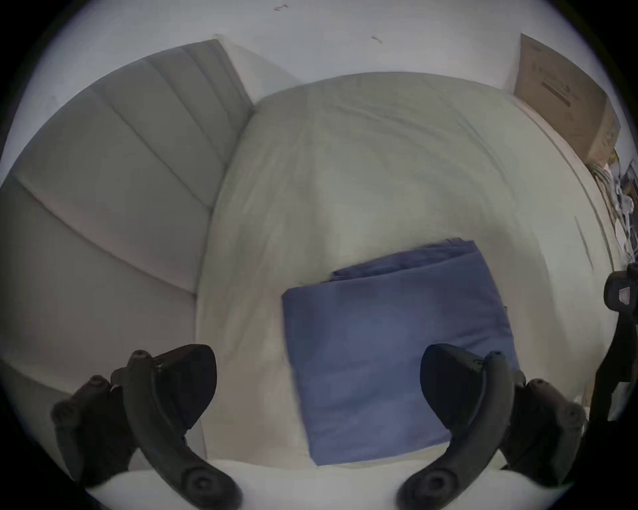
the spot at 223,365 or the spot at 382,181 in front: The spot at 223,365
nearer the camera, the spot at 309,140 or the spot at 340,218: The spot at 340,218
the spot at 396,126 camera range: 12.1 inches
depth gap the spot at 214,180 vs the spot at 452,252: 5.5 inches
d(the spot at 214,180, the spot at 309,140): 8.3 inches
